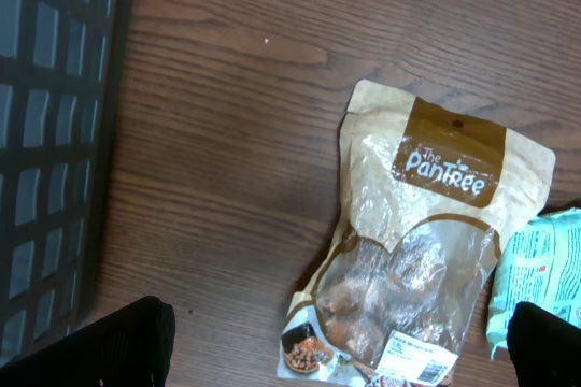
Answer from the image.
Pointing the fingers straight at the white label located at (x=415, y=361) calls for a shift of 6 cm right and 14 cm down.
Laterally, the tan-and-brown snack pouch located at (x=447, y=175) lies away from the gripper tips by 7 cm right.
With respect to the fingers, the teal packet located at (x=547, y=270) is located on the right.
Moving straight along its axis, the tool tip reaches the level of the teal packet located at (x=547, y=270) after 13 cm.
